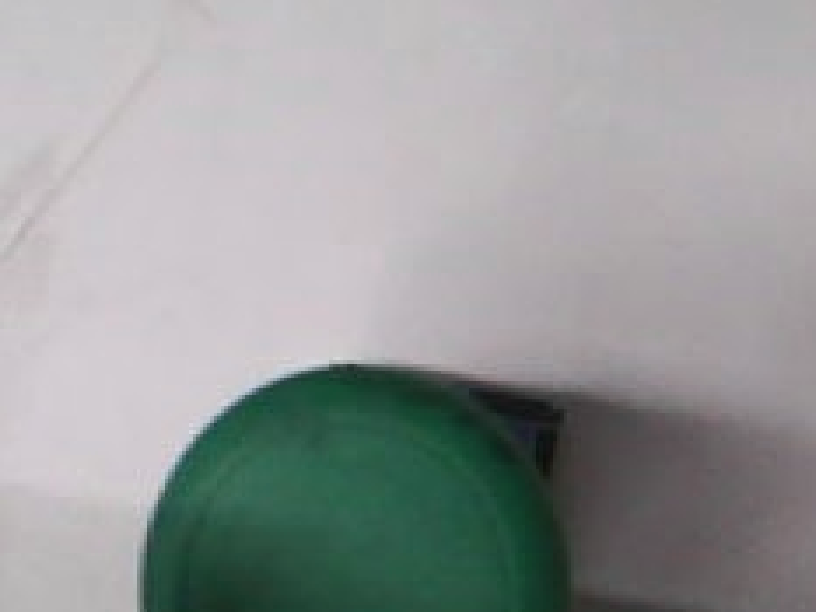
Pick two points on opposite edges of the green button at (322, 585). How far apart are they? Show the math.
True span ≈ 3.8 cm
Edge pixels: (145, 585), (565, 585)
Span in pixels = 565 − 145 = 420 px
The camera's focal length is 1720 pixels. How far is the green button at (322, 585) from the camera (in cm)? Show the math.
Distance from the camera = focal length × true span / span in pixels = 1720 × 3.8 / 420 = 15.6 cm
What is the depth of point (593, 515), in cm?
22.7
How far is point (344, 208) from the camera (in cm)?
23.8
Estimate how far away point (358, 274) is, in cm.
23.6
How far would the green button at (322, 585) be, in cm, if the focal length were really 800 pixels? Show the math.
Distance from the camera = focal length × true span / span in pixels = 800 × 3.8 / 420 = 7.2 cm
